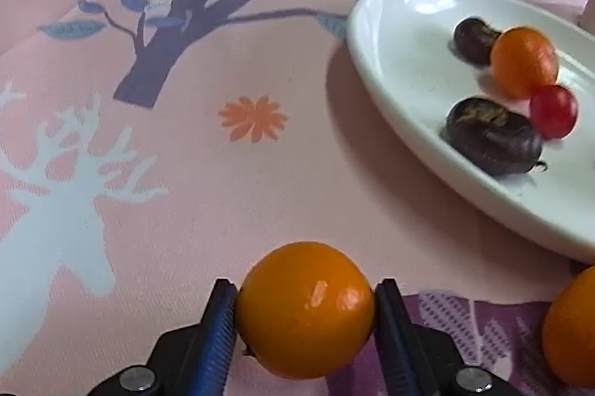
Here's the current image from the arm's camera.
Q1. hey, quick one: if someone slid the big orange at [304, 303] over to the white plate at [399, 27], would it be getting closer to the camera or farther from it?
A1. farther

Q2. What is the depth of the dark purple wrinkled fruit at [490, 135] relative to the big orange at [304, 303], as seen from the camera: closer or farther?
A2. farther

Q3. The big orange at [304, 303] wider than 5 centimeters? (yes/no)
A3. no

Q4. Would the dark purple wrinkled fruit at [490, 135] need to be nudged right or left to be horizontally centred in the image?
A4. left

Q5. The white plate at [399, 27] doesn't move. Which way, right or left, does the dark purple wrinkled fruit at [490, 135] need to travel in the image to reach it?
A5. left

